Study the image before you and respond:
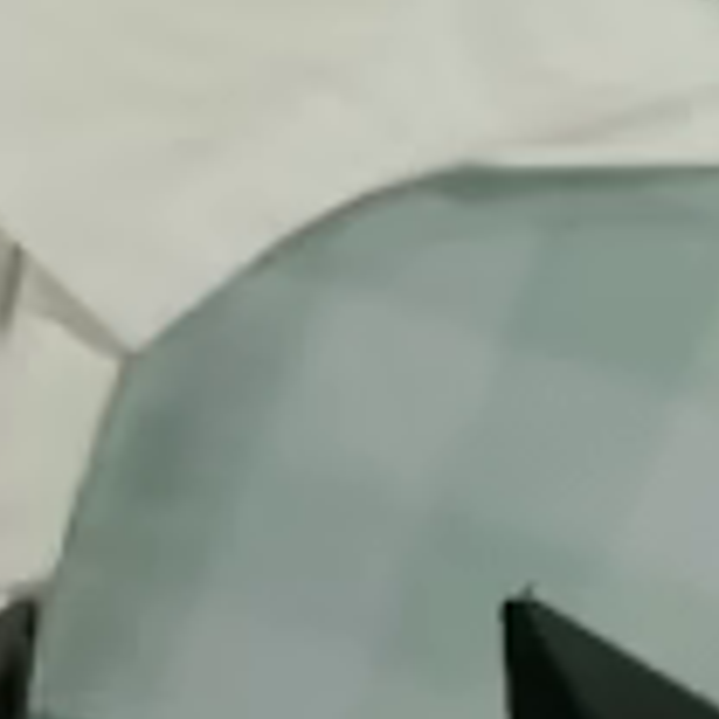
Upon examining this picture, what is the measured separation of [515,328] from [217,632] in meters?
0.095

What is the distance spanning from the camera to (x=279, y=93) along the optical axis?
0.315m

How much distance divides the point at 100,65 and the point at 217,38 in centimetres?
2.4

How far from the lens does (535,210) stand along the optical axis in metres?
0.324

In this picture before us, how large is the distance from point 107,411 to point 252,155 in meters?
0.065

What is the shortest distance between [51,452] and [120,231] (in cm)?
5.2

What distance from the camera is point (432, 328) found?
0.332 m

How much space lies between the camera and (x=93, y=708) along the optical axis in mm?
360

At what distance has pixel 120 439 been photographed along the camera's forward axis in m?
0.342

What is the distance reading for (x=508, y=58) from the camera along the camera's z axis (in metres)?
0.313

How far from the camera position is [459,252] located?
32.7cm

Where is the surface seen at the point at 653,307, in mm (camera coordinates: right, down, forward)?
(60, -11, 328)

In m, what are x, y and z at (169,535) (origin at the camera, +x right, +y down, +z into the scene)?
(-0.042, 0.039, 0.348)

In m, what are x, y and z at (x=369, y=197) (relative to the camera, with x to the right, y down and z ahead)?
(0.002, -0.033, 0.326)

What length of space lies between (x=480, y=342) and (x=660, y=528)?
56mm

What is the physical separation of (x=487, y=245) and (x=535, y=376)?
0.030m

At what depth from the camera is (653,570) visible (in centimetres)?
34.3

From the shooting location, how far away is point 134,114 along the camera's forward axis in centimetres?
31.6
